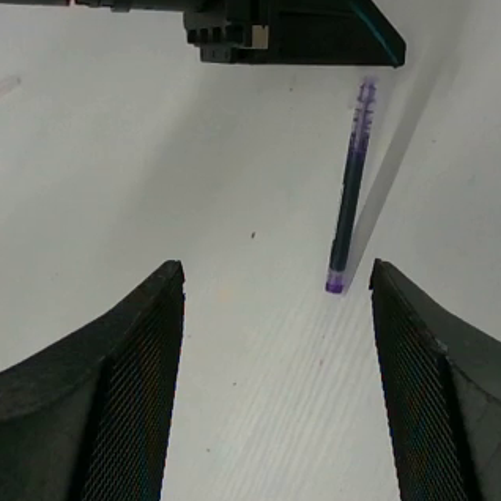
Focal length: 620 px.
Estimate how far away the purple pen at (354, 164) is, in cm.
35.8
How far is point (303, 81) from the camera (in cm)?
37.6
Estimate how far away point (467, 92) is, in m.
0.335
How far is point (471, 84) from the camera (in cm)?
33.5
